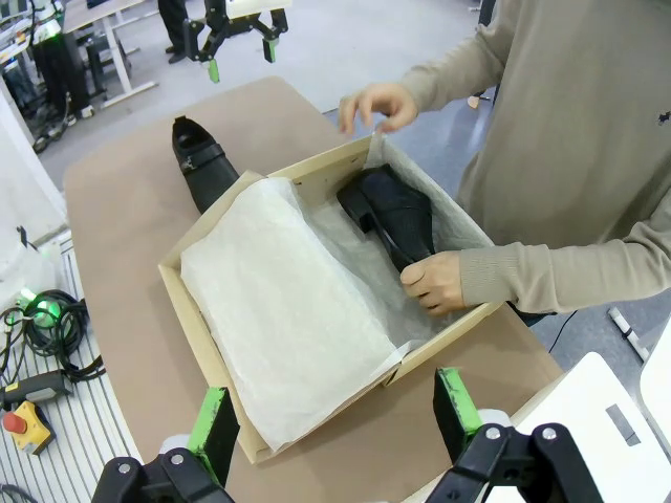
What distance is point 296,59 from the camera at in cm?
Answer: 272.1 cm
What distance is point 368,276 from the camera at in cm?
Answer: 60.1 cm
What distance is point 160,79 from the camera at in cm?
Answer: 257.0 cm
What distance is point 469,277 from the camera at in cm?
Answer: 45.1 cm
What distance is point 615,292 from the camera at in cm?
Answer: 37.5 cm
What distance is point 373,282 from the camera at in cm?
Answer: 59.5 cm
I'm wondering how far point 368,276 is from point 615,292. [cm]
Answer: 36.7 cm
